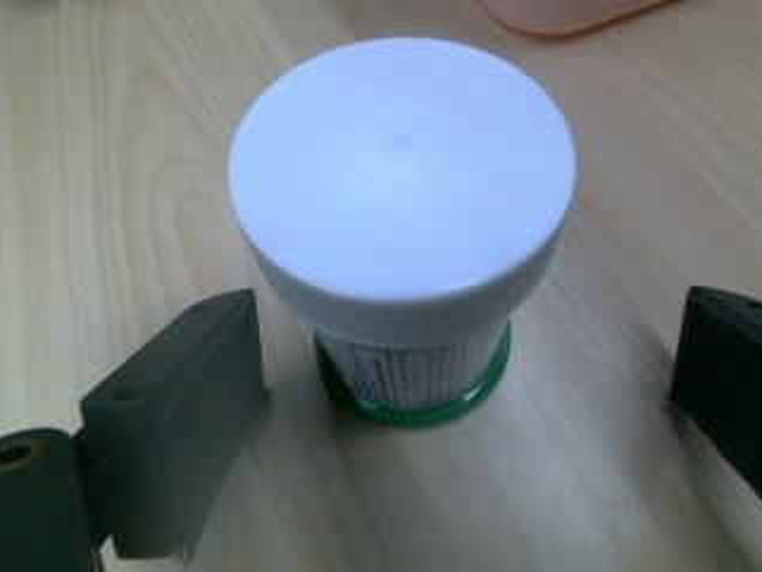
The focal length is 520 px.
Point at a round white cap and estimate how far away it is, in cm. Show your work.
Pixel: (401, 160)
Edge pixels: (255, 256), (564, 118)
Span in the image = √((564 - 255)² + (256 - 118)²) = 338 px
Real span ≈ 4.0 cm
Distance from the camera = focal length × real span / span in the image = 520 × 4.0 / 338 = 6.2 cm
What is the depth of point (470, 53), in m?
0.07
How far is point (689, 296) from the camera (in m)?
0.08
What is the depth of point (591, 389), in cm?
10.2
